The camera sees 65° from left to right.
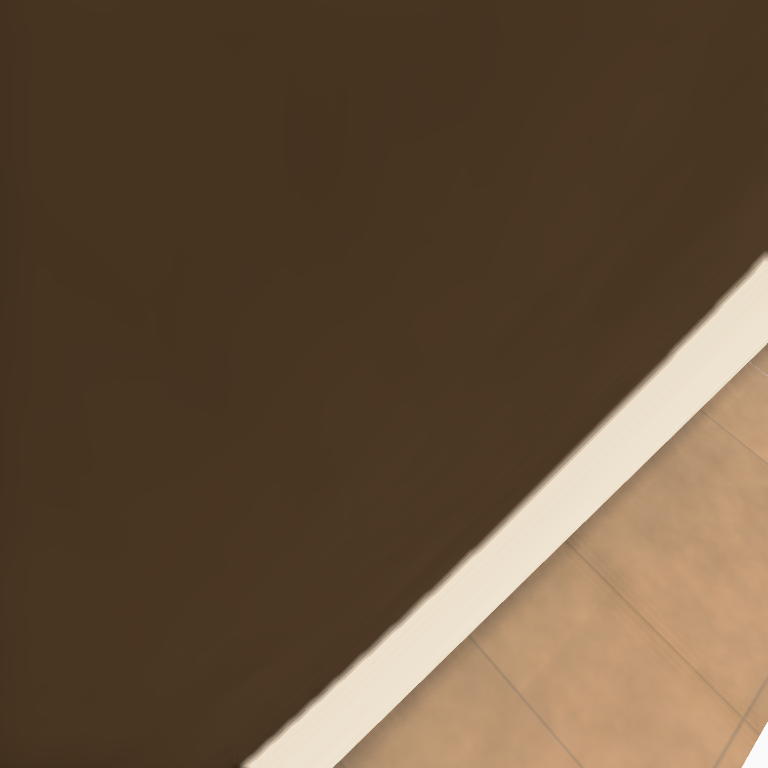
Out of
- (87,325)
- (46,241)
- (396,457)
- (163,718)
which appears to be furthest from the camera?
(163,718)

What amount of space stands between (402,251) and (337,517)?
214mm

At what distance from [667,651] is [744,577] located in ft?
1.095

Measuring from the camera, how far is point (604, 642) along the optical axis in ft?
4.458

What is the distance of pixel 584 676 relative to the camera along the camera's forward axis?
1.304 meters

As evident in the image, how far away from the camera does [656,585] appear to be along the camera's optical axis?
147.1 cm

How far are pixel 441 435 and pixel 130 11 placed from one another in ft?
1.093

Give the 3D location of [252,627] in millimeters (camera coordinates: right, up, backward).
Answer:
(-91, -169, -420)

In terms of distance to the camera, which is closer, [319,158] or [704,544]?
[319,158]

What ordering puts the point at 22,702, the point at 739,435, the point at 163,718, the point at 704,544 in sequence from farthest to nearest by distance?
the point at 739,435, the point at 704,544, the point at 163,718, the point at 22,702

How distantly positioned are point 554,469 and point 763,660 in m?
0.800

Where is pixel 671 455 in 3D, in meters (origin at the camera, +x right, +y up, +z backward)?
(0.827, -0.206, -1.735)

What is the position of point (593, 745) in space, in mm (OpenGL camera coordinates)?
(424, -732, -1223)

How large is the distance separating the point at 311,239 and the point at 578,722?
137.2 cm

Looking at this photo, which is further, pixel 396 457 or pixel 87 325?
pixel 396 457

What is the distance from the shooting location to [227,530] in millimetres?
270

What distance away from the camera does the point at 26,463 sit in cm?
15.3

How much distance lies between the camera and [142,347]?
0.152m

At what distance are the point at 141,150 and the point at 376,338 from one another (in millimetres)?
133

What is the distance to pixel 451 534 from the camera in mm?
779

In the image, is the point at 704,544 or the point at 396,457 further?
the point at 704,544

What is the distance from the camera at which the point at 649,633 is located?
139.2 centimetres

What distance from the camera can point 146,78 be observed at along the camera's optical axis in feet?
0.347
